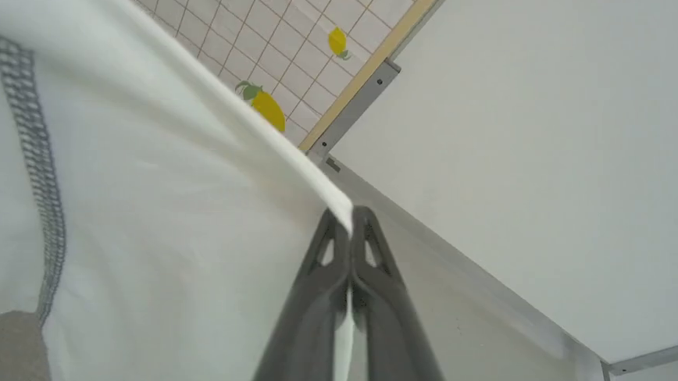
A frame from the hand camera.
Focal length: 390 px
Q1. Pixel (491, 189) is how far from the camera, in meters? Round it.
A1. about 0.92 m

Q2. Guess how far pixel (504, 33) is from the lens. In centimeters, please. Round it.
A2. about 70 cm

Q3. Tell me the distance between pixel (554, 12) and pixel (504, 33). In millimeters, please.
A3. about 85 mm

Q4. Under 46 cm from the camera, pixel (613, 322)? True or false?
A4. false

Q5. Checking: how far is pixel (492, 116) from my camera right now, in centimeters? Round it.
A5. about 80 cm

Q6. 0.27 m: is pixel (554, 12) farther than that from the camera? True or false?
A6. true

